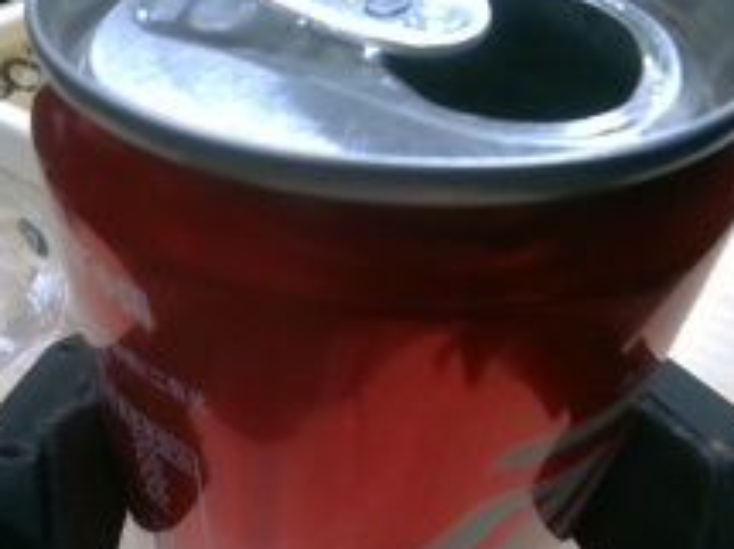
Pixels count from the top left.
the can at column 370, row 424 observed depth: 0.057 m
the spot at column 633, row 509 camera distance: 0.083 m
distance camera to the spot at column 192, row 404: 0.059 m
